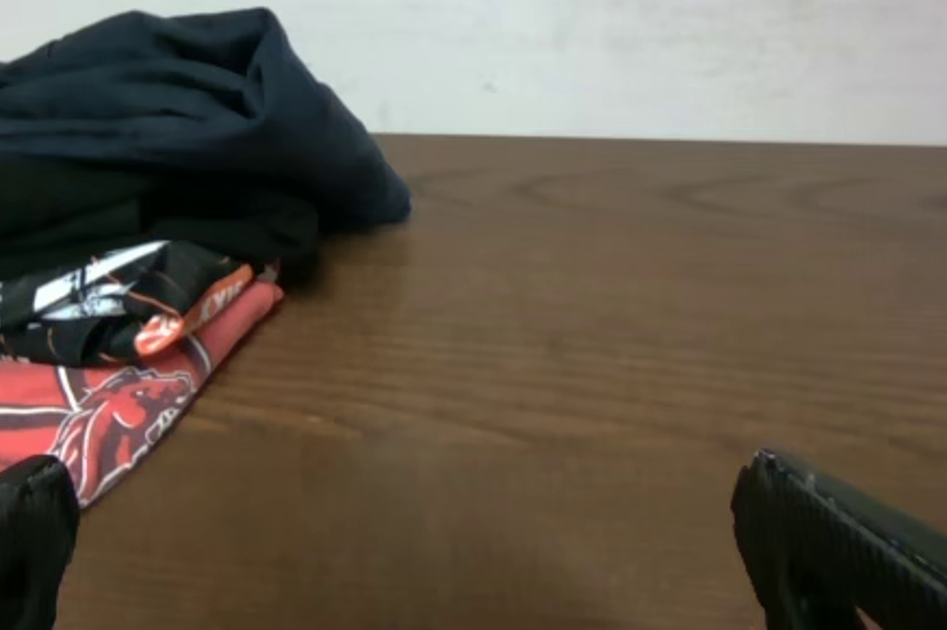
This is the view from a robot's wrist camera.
**Question:** Relative to the navy garment at (183, 92), is the gripper on the right or the left in this photo?
**Answer:** right

**Question:** Moving forward 0.5 metres, would the gripper's fingertips go farther than the navy garment at (183, 92)?
**Answer:** yes

